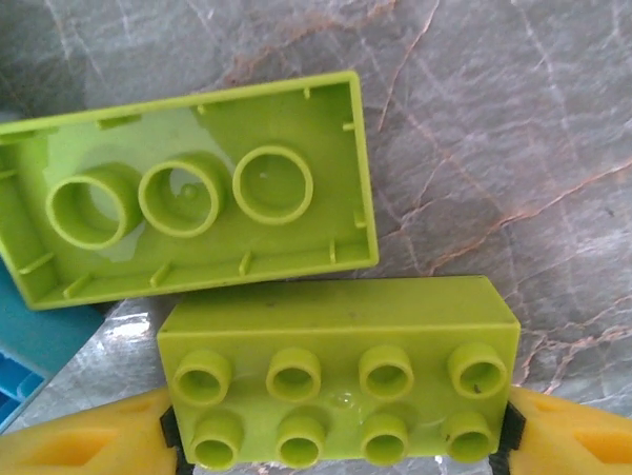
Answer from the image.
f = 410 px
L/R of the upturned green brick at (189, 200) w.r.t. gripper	left
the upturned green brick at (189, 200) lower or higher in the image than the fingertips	higher
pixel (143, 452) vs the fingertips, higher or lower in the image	lower
